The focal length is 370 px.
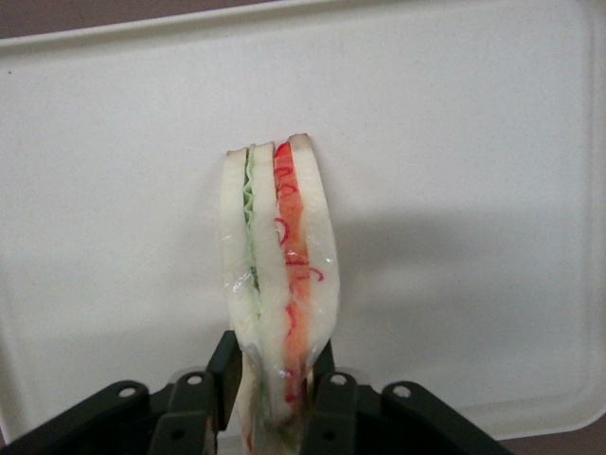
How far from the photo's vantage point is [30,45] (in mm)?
193

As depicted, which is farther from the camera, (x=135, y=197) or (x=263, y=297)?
(x=135, y=197)

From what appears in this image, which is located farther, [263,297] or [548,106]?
[548,106]

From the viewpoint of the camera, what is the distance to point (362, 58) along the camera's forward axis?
0.645ft

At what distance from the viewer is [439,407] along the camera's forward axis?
0.102 meters

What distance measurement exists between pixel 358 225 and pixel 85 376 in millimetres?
193

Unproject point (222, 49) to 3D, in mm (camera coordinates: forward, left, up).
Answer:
(195, 45, 97)

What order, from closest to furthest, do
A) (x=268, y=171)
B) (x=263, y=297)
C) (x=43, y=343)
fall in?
1. (x=263, y=297)
2. (x=268, y=171)
3. (x=43, y=343)

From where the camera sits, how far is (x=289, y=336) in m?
0.135

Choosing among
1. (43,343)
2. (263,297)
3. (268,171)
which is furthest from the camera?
(43,343)

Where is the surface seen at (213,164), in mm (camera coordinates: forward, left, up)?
(206, 52, 38)

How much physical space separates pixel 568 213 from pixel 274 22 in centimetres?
19.8

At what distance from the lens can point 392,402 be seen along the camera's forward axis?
10.4 centimetres

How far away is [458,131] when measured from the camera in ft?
0.669

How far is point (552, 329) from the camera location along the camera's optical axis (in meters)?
0.225

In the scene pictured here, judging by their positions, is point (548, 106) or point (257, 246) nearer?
point (257, 246)

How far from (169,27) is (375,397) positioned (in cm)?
20.1

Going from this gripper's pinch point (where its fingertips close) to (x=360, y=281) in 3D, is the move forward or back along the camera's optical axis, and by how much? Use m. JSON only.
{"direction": "forward", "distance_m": 0.055}

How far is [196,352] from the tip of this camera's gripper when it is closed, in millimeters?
85

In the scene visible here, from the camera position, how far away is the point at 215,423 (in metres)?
0.116

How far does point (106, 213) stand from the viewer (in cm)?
21.0

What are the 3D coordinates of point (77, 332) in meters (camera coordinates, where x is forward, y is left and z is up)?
(0.222, 0.139, -0.061)

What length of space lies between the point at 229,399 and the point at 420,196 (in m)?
0.146

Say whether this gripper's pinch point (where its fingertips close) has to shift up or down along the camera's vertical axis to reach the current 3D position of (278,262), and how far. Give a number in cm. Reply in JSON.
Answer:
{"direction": "up", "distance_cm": 4.1}

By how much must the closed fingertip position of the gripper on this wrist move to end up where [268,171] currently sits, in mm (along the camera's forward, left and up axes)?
(9, 5, 81)

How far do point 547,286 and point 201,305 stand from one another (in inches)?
8.24

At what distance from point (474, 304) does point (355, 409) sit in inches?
5.86
